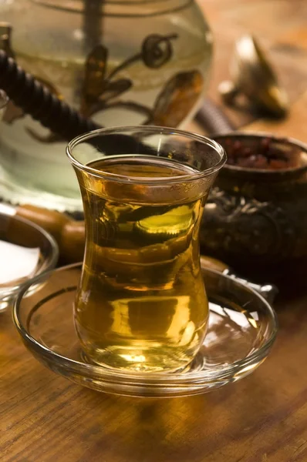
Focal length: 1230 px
I want to know how far the point at [15, 38] is from the camera.
671 millimetres, roughly.
What is the true 3D distance from the clear glass saucer seen at [205, 372] to the glass rim seen at [154, 132]?
Close to 105 millimetres.
Can you tell if the glass of amber tea seen at [143, 246] is more than 320 millimetres away from the camera?
yes
What is the depth value of the glass rim seen at [154, 132]?
Roughly 514 millimetres.
The point at [261, 263] and the point at [170, 224]: which is further from the camera?
The point at [261, 263], by depth.
